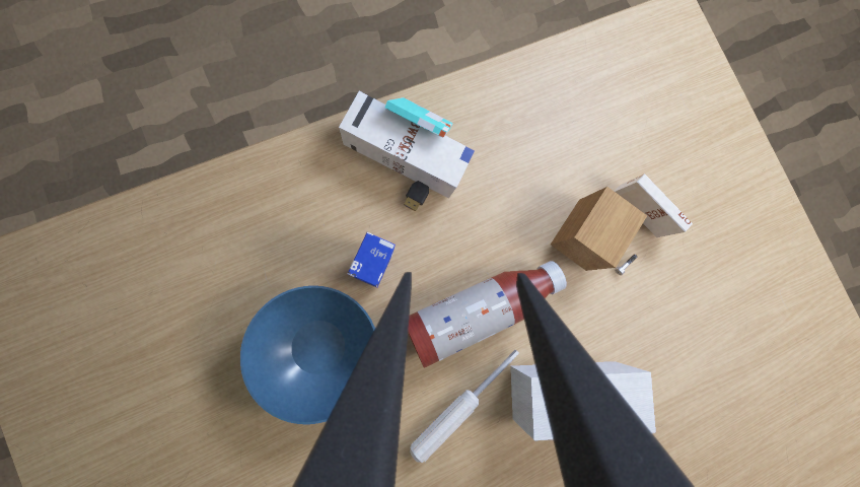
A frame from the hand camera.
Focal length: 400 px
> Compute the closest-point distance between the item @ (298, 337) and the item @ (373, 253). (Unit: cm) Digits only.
1.6
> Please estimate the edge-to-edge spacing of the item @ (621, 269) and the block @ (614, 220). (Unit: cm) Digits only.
2.4
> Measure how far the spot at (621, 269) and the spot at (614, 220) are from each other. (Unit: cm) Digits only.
7.0
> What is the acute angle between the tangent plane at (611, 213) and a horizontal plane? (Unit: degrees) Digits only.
0
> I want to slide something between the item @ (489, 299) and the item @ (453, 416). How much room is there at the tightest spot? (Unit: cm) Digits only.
2.8
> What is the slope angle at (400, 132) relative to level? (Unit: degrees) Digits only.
0
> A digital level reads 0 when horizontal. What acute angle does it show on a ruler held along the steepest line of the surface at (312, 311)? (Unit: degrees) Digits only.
37
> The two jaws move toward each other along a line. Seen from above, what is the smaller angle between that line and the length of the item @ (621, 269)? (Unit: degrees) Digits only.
41
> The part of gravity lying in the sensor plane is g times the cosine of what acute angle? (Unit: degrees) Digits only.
80
